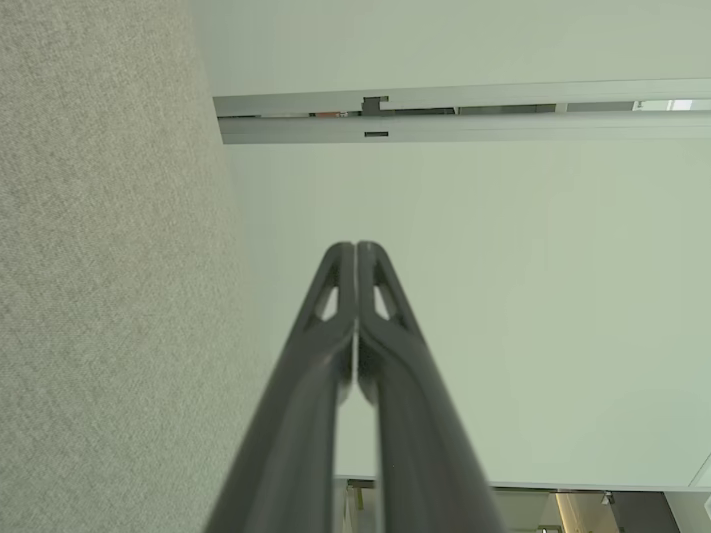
Could you work out the distance between the surface at column 265, row 27 and the surface at column 89, row 486, in cm? A rough figure will do. Leave out the unit.

57

For the surface at column 223, row 303 and the surface at column 89, row 486, how much farther from the camera is the first, in cm? A rough figure will do. Leave out the unit.

16

Compare the depth of the surface at column 194, row 222 and the surface at column 112, row 514. Which is farther?

surface at column 194, row 222

What depth does the camera see the surface at column 278, row 106 at, in cm? A rough figure will do. Leave out the unit.

68

What's the distance from my viewpoint to the surface at column 265, row 27, in cm? A rough figure will do. Leave out the unit.

61

